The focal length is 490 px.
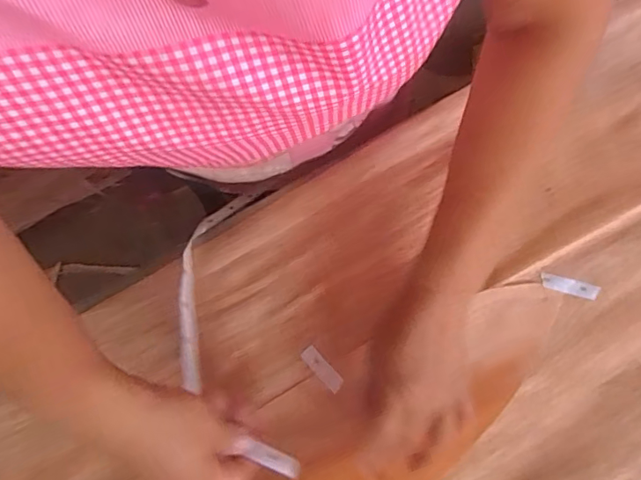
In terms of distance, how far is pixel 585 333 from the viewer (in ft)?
1.325

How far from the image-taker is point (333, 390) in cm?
42.8

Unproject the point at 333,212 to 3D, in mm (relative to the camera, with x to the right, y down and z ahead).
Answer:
(16, -28, 478)

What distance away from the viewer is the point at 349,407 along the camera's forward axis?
0.421 meters

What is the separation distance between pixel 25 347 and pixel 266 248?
8.34 inches

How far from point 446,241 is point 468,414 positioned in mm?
131

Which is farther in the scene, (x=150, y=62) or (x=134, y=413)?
(x=134, y=413)

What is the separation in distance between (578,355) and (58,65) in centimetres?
41.3

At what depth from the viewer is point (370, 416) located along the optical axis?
1.195 feet

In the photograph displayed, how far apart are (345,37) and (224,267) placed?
1.037ft

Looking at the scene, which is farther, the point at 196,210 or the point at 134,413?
the point at 196,210

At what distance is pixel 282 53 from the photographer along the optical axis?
8.54 inches

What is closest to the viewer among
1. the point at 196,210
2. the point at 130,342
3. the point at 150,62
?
the point at 150,62

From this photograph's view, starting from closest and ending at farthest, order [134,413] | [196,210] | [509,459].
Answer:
[134,413]
[509,459]
[196,210]

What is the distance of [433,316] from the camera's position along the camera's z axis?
0.350 meters

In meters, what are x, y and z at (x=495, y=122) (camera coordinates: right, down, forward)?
(0.118, -0.079, 0.312)

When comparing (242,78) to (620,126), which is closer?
(242,78)

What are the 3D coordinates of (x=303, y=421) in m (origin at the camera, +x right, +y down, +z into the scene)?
(-0.009, 0.148, 0.425)

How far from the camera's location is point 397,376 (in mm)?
348

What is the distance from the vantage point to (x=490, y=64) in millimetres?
309

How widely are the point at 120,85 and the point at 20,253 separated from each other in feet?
0.524

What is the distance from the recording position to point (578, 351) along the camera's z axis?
0.402 metres
